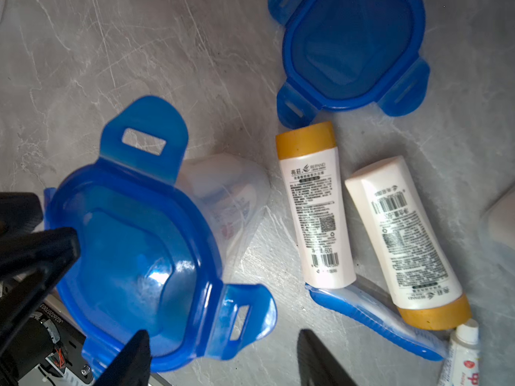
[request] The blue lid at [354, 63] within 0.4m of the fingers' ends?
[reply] yep
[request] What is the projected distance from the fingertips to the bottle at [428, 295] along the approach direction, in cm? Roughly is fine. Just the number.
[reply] 7
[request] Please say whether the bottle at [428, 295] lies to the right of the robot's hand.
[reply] yep
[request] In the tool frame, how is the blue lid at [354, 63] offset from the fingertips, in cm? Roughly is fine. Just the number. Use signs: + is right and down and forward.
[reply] (9, -9, 13)
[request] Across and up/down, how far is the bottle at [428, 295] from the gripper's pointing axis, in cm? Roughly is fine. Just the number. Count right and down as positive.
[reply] (14, 5)
